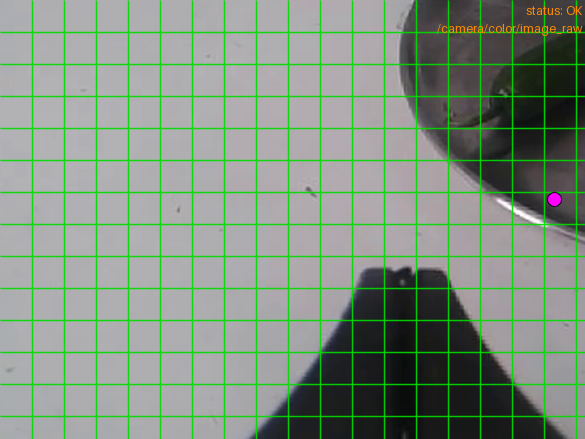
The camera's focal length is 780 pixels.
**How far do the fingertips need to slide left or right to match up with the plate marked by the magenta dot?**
6.0 cm to the right

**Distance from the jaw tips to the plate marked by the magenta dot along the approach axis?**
around 17.3 cm

